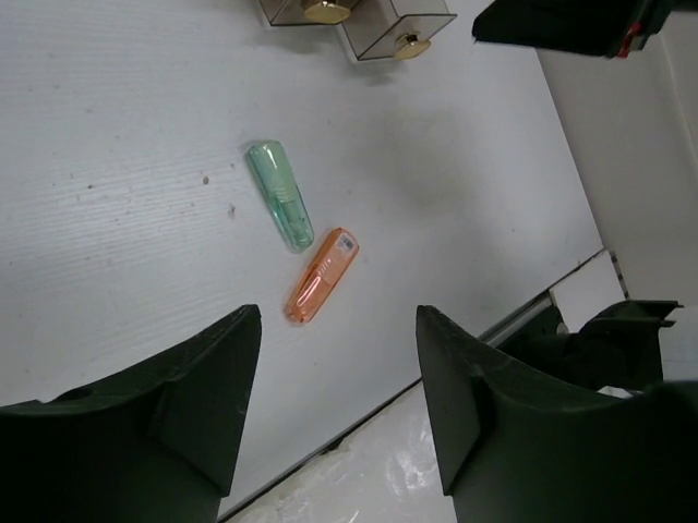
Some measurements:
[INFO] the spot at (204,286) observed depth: 0.281 m
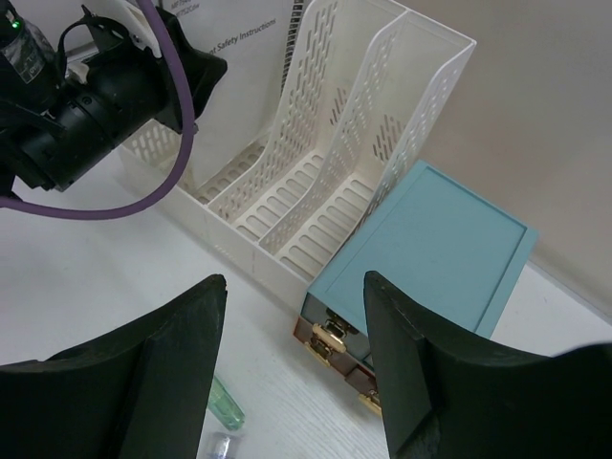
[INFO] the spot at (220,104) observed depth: 0.441 m
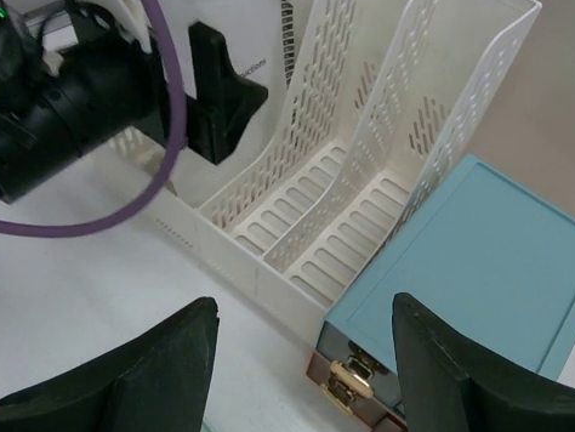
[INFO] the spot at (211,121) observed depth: 0.329 m
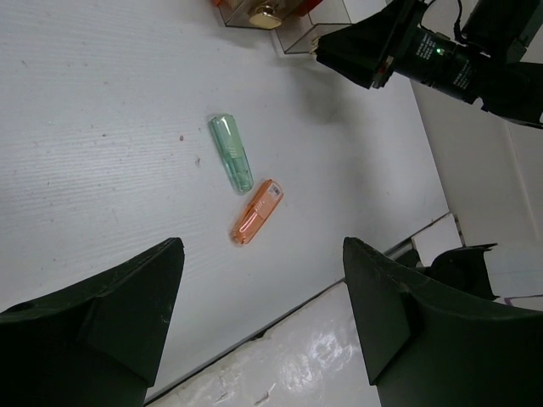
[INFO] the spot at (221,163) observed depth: 0.349 m
